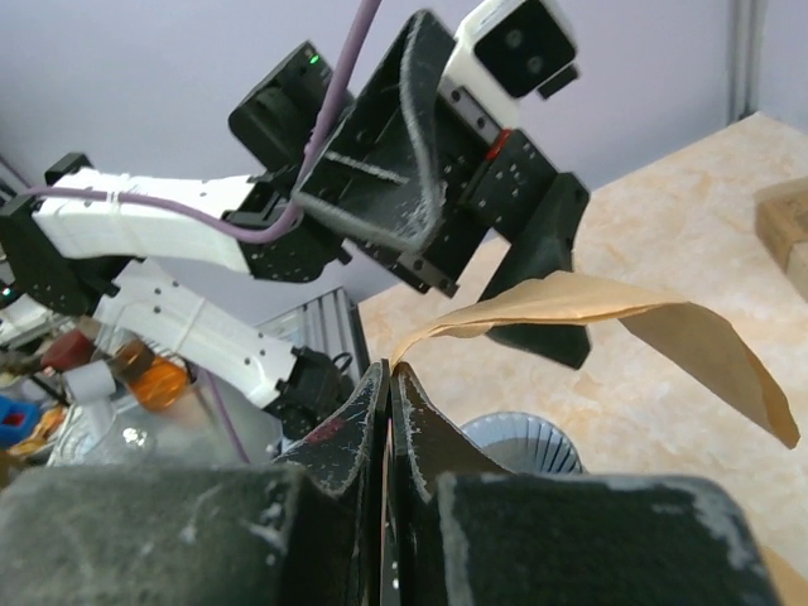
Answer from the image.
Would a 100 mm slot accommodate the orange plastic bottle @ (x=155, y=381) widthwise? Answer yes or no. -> Yes.
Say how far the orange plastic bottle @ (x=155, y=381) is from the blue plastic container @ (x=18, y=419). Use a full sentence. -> The estimated distance from the blue plastic container @ (x=18, y=419) to the orange plastic bottle @ (x=155, y=381) is 1765 mm.
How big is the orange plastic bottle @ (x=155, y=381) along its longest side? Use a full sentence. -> Taking its longest dimension, the orange plastic bottle @ (x=155, y=381) measures about 124 mm.
